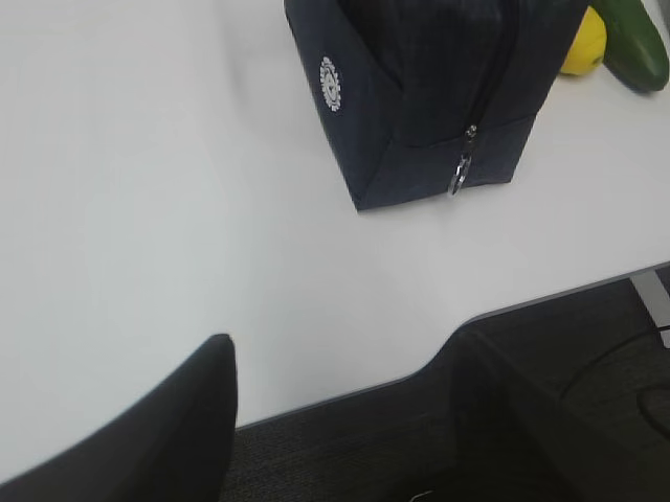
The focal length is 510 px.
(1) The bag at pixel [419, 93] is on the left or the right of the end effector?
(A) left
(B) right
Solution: (B)
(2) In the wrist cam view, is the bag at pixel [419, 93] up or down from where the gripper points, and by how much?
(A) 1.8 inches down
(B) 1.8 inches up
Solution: (B)
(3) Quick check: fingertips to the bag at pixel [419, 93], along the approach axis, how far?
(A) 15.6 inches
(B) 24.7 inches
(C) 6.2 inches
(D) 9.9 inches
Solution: (C)
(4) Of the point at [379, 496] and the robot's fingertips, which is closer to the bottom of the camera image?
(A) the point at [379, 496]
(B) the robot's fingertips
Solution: (A)
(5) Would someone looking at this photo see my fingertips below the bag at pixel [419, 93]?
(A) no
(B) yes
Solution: (B)
